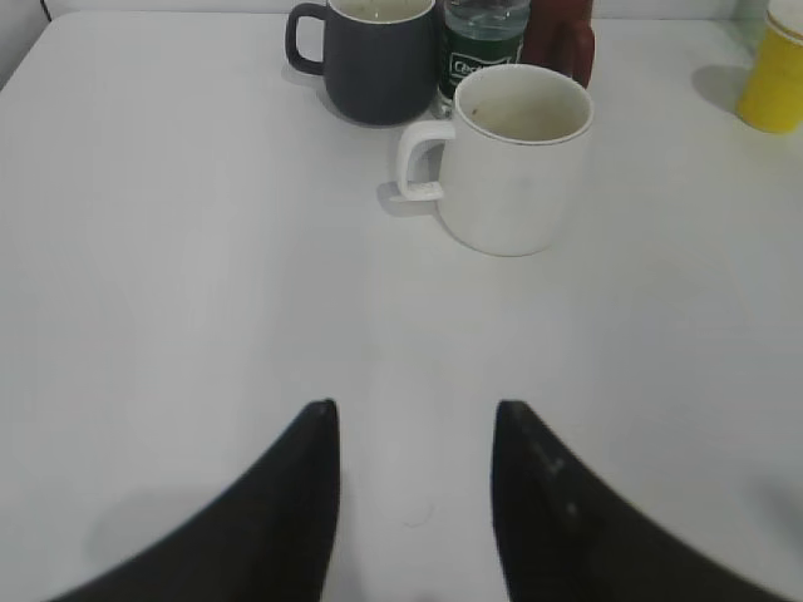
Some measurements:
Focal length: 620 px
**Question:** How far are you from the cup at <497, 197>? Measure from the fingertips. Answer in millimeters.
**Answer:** 260

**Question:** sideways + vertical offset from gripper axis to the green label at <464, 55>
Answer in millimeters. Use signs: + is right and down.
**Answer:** 40, -63

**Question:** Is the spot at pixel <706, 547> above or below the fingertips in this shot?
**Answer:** below

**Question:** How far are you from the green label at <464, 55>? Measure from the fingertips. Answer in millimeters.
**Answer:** 372

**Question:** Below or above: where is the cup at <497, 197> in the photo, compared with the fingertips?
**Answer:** above

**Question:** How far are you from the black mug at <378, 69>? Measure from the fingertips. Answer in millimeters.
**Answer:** 373

